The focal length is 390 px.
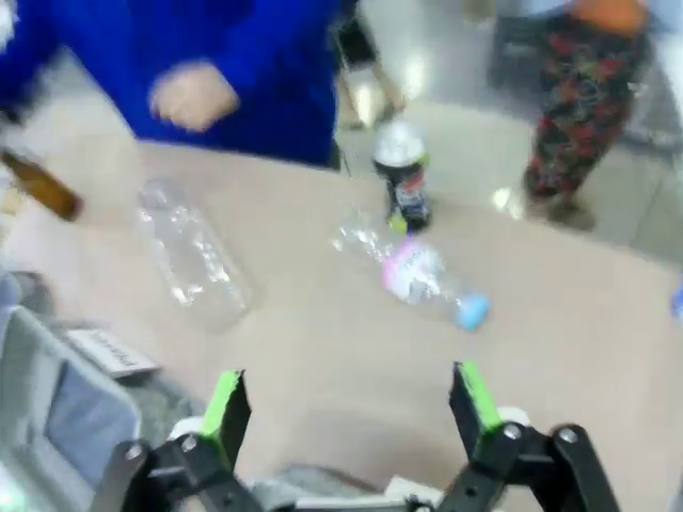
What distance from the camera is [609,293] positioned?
32.8 cm

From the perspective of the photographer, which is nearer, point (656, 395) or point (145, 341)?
point (656, 395)

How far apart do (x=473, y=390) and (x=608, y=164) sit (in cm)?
163.2

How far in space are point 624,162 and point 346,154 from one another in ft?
4.00

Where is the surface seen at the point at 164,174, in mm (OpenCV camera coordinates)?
(-278, -143, 549)

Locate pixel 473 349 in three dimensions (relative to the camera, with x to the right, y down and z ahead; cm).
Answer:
(12.4, 7.9, 34.2)

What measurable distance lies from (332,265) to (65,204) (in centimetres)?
48.0

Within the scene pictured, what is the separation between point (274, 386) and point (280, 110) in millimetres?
405

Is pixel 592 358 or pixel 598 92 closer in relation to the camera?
pixel 592 358

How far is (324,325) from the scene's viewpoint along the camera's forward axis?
386 mm

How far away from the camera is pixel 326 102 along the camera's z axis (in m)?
0.60

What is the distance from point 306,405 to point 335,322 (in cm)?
8.8

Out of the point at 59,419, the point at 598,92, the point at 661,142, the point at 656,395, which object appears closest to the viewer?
the point at 656,395

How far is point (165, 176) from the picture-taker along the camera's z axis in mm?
542

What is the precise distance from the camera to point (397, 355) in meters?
0.36

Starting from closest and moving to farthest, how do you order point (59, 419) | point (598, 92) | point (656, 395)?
1. point (656, 395)
2. point (59, 419)
3. point (598, 92)

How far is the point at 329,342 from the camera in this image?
0.38m

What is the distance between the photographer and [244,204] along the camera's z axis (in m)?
0.48

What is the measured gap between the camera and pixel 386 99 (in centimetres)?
169.5

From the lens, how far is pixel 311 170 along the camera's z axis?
18.81 inches

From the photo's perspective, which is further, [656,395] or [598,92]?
[598,92]

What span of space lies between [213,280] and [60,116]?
365.4 cm

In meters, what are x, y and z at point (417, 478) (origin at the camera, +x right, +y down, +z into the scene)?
(0.068, 0.191, 0.303)
